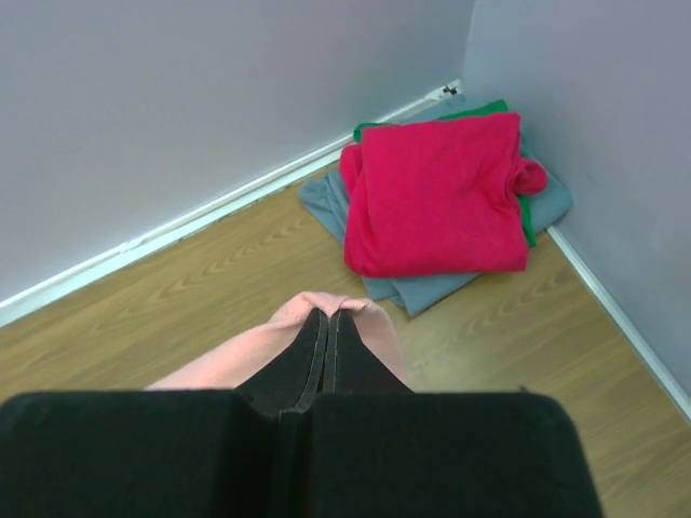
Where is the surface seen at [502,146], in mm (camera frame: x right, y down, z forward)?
(177, -132, 485)

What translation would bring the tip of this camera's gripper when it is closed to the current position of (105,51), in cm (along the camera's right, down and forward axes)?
(-20.9, -20.6, 22.2)

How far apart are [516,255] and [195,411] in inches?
19.51

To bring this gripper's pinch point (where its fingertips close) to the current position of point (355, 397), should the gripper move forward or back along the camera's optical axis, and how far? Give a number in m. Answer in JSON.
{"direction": "back", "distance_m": 0.114}

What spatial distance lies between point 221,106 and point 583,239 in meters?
0.492

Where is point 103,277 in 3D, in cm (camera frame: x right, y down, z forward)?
(-34.3, 2.3, 58.8)

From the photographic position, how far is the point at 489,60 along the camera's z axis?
1.861 ft

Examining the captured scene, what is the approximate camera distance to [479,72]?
0.601 m

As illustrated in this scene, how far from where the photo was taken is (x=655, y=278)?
1.580 feet

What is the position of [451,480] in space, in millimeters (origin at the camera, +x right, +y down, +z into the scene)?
(7, 16, 30)

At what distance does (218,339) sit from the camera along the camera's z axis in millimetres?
544

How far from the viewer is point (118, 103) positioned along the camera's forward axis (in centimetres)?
41.9

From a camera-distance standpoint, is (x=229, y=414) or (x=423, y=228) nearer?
(x=229, y=414)

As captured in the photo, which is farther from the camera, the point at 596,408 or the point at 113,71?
the point at 596,408

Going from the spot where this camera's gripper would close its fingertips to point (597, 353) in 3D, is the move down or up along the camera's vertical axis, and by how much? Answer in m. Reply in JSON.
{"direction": "down", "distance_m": 0.091}

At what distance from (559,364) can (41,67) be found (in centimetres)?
60.7

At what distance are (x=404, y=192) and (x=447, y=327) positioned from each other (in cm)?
17.6

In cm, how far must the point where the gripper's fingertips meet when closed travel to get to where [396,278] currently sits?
37.0

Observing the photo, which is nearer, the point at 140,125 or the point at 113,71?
the point at 113,71

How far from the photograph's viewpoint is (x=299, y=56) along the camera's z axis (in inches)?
18.74

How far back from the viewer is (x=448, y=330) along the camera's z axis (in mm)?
525

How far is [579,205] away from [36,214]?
66.5 centimetres

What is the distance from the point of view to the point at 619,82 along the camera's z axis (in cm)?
40.6

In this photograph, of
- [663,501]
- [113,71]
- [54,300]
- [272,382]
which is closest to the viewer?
[272,382]

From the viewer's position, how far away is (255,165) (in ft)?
1.958

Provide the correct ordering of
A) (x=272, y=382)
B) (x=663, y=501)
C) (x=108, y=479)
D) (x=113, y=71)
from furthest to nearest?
(x=663, y=501) > (x=113, y=71) > (x=272, y=382) > (x=108, y=479)

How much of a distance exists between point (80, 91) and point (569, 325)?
1.922 ft
